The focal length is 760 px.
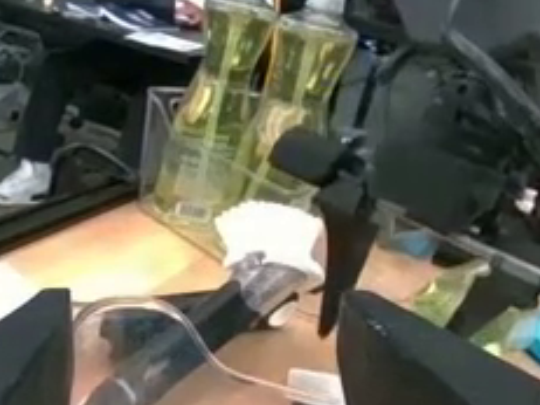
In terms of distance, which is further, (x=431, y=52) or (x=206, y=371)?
(x=206, y=371)

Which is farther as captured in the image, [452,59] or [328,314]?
[328,314]

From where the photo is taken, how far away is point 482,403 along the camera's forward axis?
75 millimetres

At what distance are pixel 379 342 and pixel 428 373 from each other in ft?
0.035

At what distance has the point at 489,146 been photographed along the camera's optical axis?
14.92 inches

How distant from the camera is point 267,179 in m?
0.666

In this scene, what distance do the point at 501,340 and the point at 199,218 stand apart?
289 millimetres

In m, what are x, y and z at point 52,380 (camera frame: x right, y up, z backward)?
(-0.026, -0.021, -0.087)

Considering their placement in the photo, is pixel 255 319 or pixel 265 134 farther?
pixel 265 134

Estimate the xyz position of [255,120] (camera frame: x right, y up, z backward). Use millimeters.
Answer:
(-14, 71, -662)

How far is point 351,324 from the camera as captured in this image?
103 mm

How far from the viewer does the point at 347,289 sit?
17.75 inches

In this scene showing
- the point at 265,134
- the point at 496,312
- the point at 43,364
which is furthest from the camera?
the point at 265,134

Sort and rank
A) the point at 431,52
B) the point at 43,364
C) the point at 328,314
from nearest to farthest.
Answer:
the point at 43,364 → the point at 431,52 → the point at 328,314

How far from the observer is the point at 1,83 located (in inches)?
169.35

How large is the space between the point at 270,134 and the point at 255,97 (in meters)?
0.036

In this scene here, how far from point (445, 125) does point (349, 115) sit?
0.260 metres

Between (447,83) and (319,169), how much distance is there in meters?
0.086

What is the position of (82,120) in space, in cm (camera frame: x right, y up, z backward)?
(-69.9, 30.5, -275.1)

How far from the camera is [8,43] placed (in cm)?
421.4

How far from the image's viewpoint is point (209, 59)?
0.660 m

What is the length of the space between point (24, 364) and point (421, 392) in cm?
4.2

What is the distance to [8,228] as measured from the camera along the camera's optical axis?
0.524 m
